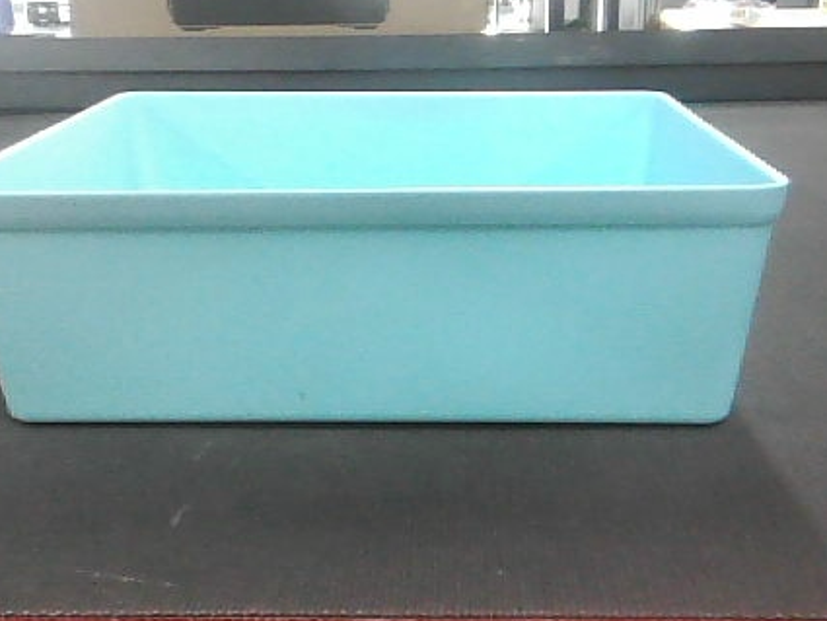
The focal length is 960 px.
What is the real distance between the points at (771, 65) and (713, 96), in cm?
7.1
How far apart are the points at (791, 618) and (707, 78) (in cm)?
91.9
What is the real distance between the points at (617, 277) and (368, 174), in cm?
25.7
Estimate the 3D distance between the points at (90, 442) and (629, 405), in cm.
21.9
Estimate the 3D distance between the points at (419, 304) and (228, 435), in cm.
9.6
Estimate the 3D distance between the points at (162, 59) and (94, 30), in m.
0.088
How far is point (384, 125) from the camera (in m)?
0.570
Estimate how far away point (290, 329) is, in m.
0.379
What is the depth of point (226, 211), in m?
0.352
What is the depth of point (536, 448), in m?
0.381
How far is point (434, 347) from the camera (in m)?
0.380
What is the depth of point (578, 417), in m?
0.387
